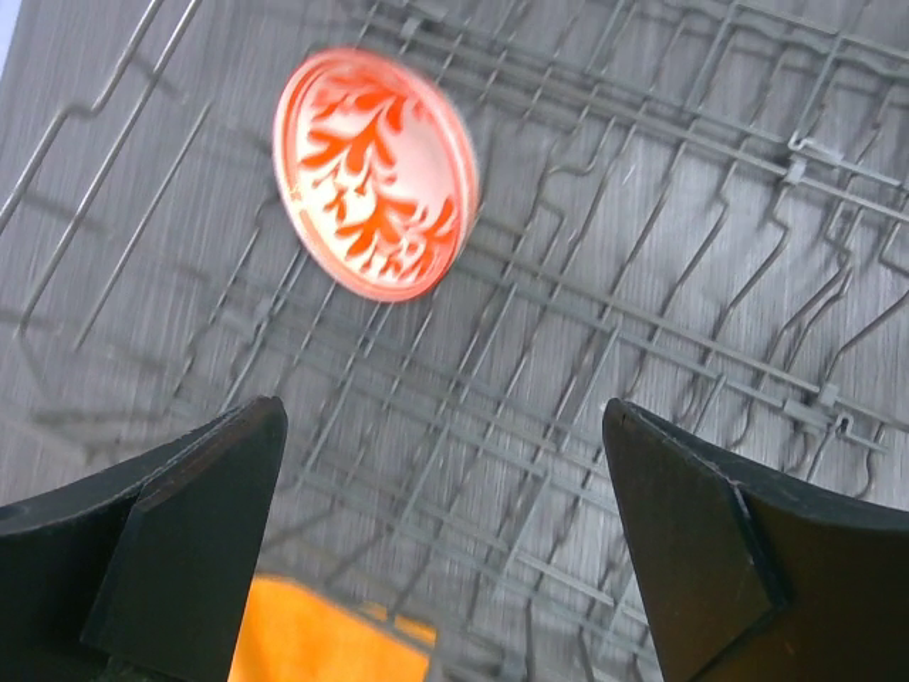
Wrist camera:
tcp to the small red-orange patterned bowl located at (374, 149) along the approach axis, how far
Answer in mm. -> 186
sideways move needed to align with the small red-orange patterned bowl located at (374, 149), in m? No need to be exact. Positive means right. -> -0.04
